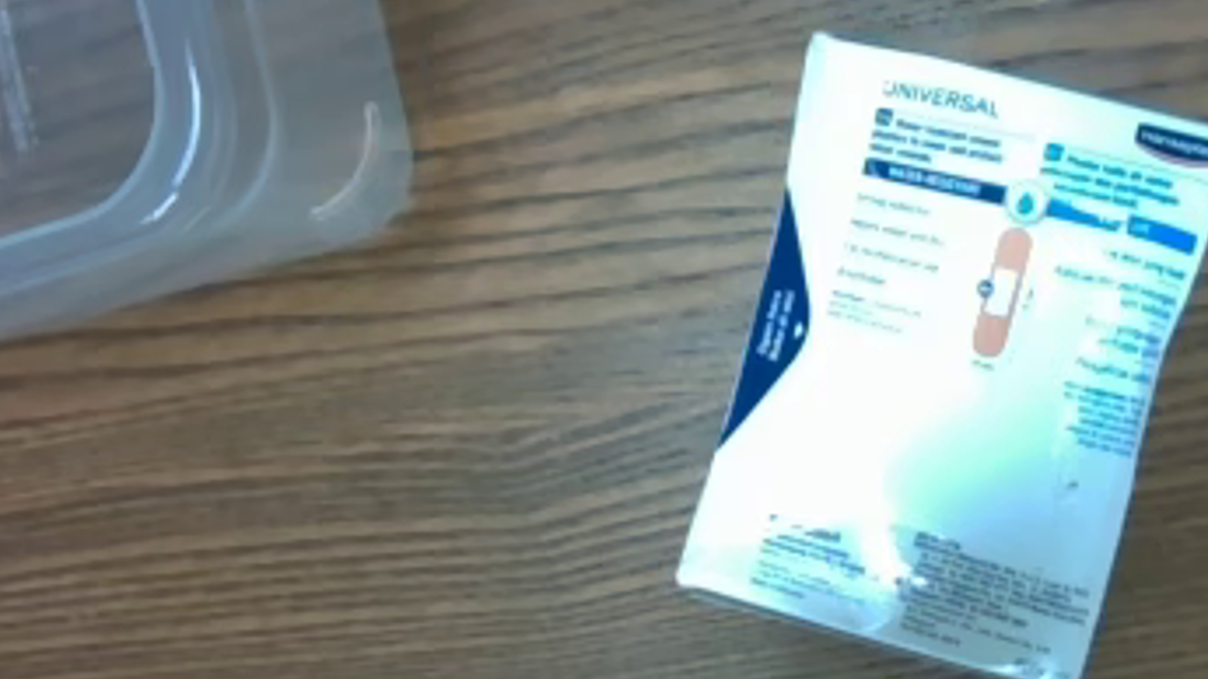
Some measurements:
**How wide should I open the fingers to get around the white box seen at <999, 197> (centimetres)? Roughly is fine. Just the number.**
7

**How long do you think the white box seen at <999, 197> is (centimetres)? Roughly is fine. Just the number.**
11

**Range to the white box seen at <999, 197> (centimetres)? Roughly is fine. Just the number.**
21

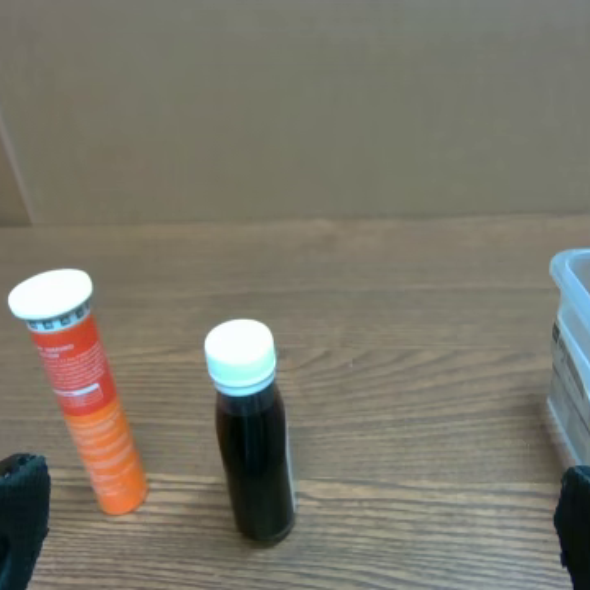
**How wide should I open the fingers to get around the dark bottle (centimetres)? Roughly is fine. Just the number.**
3

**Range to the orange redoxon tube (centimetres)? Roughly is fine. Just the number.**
22

